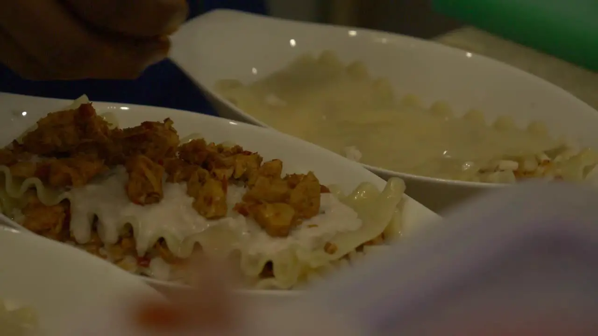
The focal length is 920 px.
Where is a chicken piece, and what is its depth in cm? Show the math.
Location: (66, 131)
Edge pixels: (23, 143), (105, 121)
Apparent span = sqrt((105 - 23)^2 + (143 - 121)^2) = 85 px
True span: about 3.8 cm
Depth = focal length * true span / apparent span = 920 * 3.8 / 85 = 41.1 cm
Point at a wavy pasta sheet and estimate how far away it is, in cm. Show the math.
Location: (227, 227)
Edge pixels: (3, 206), (395, 231)
Apparent span = sqrt((395 - 3)^2 + (231 - 206)^2) = 393 px
True span: about 15.9 cm
Depth = focal length * true span / apparent span = 920 * 15.9 / 393 = 37.2 cm
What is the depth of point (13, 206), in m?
0.391
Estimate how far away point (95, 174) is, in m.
0.394
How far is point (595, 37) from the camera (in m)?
0.408
